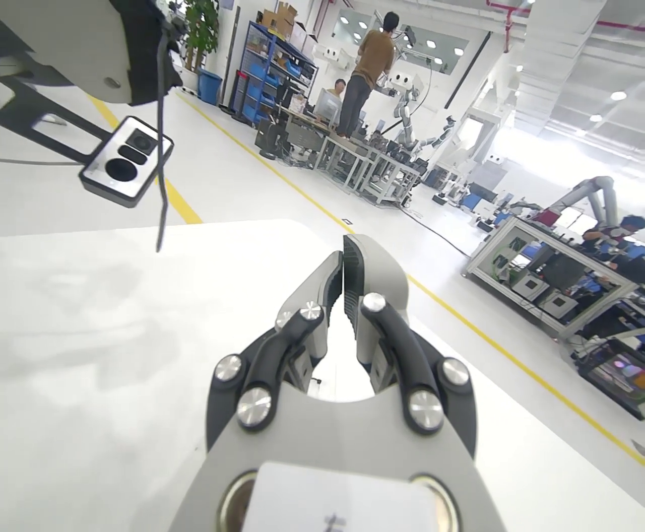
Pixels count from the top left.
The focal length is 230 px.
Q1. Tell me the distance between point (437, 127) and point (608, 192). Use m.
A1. 3.713 metres.

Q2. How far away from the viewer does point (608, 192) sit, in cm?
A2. 244.3 centimetres.

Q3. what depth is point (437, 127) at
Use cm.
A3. 531.5 centimetres.

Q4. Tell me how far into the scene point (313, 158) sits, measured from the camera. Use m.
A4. 4.021 metres.

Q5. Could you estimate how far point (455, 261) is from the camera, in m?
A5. 3.364 metres.

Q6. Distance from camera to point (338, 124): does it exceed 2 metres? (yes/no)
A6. Yes.

